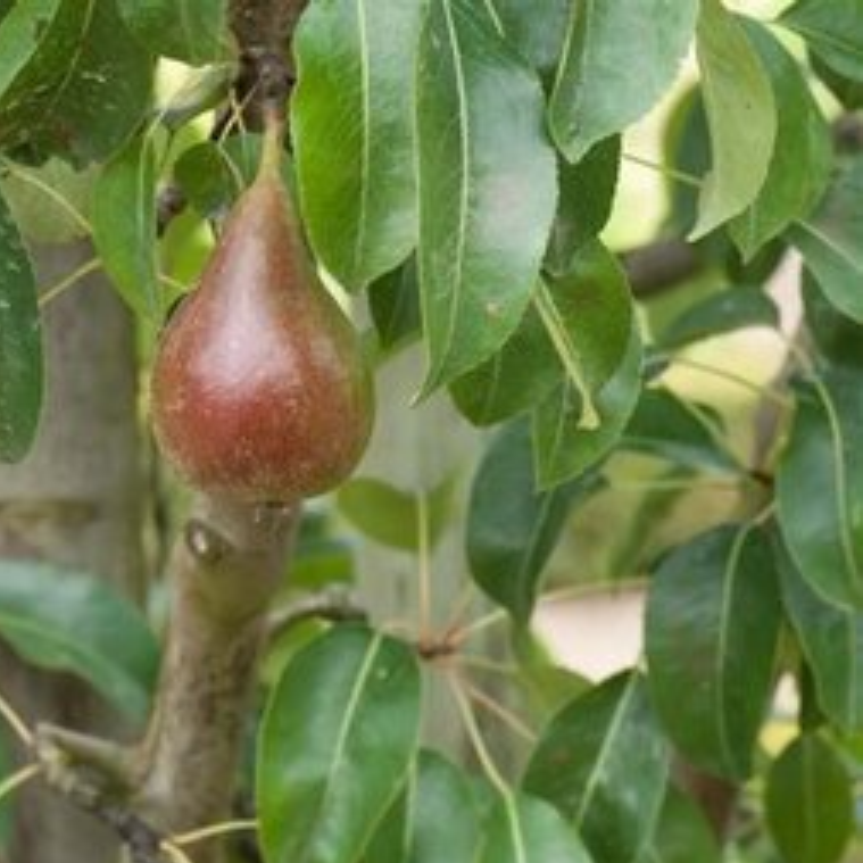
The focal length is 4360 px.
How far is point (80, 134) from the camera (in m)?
1.03
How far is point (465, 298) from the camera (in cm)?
97.1
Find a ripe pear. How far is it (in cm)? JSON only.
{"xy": [260, 363], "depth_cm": 102.6}
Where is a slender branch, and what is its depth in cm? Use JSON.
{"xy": [189, 731], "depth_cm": 130.2}
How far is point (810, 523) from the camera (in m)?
1.25
